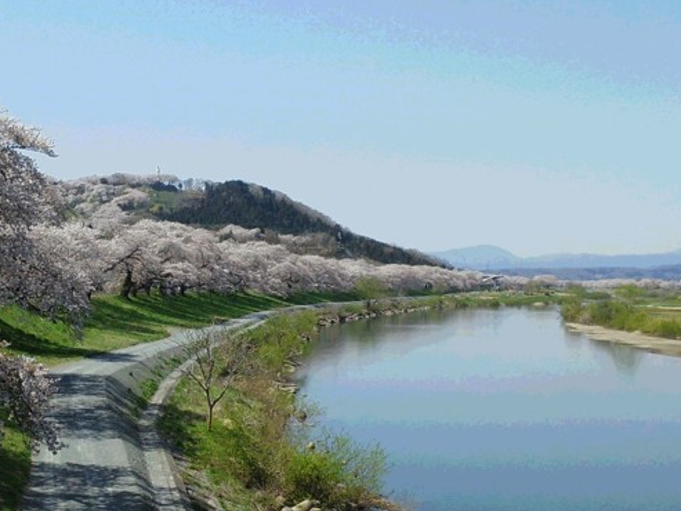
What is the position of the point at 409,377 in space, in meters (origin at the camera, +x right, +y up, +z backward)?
(4.64, -8.46, -58.22)

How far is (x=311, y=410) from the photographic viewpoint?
37.1 m

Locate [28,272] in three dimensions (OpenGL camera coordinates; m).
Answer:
(-6.85, -0.38, -18.06)

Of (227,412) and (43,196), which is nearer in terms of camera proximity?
(43,196)

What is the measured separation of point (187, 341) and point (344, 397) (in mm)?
9920

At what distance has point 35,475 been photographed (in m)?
19.2

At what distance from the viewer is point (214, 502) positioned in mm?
21416

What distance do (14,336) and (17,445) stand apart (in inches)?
726

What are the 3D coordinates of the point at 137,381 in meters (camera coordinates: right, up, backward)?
(-8.40, -5.22, -34.05)

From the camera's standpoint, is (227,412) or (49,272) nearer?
(49,272)

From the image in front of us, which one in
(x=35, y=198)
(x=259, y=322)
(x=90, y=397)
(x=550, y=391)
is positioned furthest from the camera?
(x=259, y=322)

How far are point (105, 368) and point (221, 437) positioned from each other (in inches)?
409

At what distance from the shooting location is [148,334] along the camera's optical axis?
51129 millimetres

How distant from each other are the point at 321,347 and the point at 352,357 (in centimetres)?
642

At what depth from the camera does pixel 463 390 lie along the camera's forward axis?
53685 mm

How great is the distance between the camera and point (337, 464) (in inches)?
1017

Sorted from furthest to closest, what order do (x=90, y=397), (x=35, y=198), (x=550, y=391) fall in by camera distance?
(x=550, y=391)
(x=90, y=397)
(x=35, y=198)

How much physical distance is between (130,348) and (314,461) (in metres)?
21.1

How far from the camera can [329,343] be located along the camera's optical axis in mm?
77711

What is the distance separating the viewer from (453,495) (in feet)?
95.4

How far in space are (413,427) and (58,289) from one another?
84.2 feet

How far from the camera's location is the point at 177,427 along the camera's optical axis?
28542 millimetres
